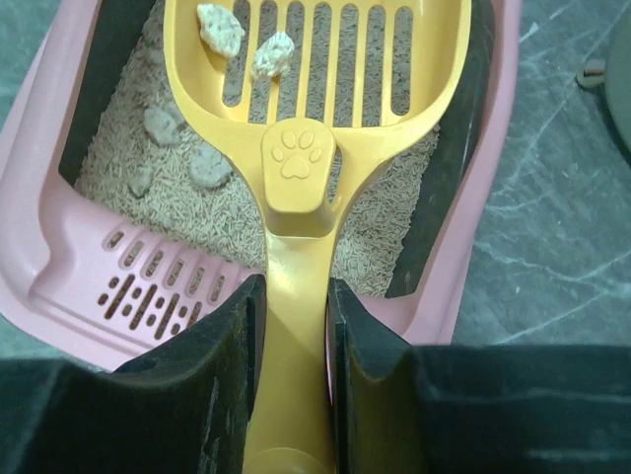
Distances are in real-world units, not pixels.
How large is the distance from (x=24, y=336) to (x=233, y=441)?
251 millimetres

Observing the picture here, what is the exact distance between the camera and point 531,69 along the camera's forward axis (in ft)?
1.294

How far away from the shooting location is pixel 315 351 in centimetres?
12.2

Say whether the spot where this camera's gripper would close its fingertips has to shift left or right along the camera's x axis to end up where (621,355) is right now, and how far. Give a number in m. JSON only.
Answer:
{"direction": "right", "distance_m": 0.031}

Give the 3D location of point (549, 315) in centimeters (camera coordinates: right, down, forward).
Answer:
(19.4, 6.5, 35.3)

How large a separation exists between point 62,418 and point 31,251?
204 millimetres

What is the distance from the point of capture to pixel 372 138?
0.435 ft

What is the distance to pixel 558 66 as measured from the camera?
401 mm

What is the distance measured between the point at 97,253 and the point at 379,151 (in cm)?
16.4

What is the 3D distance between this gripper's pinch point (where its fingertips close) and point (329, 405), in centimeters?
4.2

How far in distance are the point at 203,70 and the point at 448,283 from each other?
6.83 inches

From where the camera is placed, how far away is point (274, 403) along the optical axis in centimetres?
11.9

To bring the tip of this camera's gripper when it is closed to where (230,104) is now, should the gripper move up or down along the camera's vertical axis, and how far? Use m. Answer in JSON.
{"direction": "up", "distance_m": 0.069}

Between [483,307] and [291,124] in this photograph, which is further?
[483,307]

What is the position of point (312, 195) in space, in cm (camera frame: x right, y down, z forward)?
(-0.1, -1.1, 11.2)

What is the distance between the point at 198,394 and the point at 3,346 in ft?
0.914

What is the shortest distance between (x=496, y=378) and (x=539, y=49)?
0.457 metres

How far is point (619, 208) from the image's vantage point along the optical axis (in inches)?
15.22

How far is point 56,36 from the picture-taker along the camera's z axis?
0.689 ft

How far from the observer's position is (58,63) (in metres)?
0.210

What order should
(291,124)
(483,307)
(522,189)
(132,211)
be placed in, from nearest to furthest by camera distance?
(291,124)
(132,211)
(483,307)
(522,189)

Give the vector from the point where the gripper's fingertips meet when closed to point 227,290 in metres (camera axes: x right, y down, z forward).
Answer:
(-0.043, 0.012, 0.087)

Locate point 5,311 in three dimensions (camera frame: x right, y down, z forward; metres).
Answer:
(-0.154, 0.037, 0.211)

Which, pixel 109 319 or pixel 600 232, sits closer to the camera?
pixel 109 319

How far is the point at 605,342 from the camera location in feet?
1.190

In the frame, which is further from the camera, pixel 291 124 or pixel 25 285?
pixel 25 285

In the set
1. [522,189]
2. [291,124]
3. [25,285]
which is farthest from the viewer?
[522,189]
